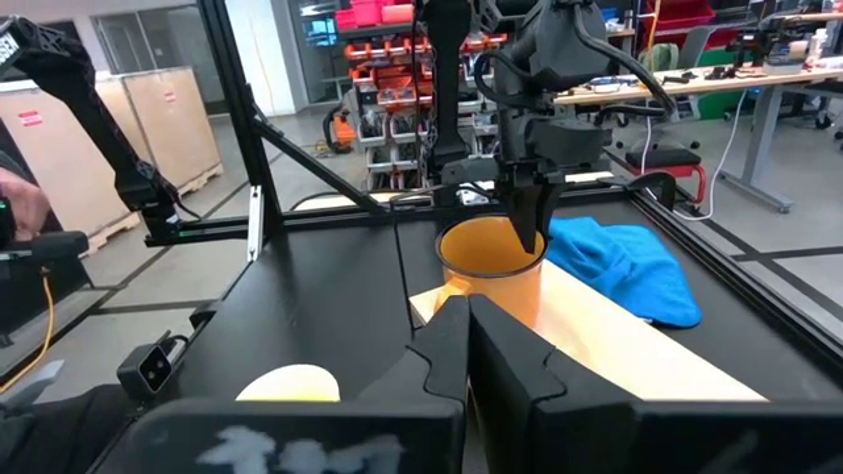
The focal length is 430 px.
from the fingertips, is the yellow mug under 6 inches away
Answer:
no
